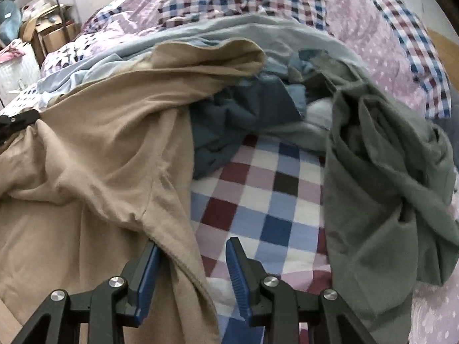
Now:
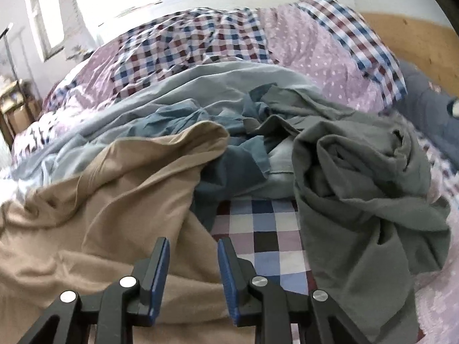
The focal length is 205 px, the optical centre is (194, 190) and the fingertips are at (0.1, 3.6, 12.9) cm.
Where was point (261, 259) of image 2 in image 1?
[277, 199]
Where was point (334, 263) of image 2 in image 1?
[350, 227]
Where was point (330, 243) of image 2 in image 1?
[352, 204]
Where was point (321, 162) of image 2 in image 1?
[361, 118]
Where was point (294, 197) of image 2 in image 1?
[324, 150]
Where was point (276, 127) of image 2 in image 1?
[319, 85]
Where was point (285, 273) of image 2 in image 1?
[298, 222]
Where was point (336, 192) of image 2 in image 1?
[369, 153]
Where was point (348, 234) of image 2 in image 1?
[370, 202]
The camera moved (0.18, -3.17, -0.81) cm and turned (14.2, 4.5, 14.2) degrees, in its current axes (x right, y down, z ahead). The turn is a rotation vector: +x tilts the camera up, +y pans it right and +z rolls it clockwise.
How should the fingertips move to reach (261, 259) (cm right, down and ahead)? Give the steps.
In image 1: (277, 199)
Lens distortion: too large to triangulate
Depth by eye ≈ 17.9 cm
Right of the camera ≈ 6.4 cm
Down from the camera ≈ 6.5 cm
Offset = (right, down, depth) - fingertips = (6.4, 6.5, 17.9) - (0.1, 3.6, 12.9) = (6.3, 2.9, 5.0) cm
Would the fingertips close on that exact spot? no
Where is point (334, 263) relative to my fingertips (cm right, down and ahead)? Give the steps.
In image 1: (350, 227)
Lens distortion: too large to triangulate
Depth by eye ≈ 13.6 cm
Right of the camera ≈ 11.9 cm
Down from the camera ≈ 6.2 cm
Offset = (right, down, depth) - fingertips = (11.9, 6.2, 13.6) - (0.1, 3.6, 12.9) = (11.8, 2.6, 0.7) cm
Would the fingertips close on that exact spot? no
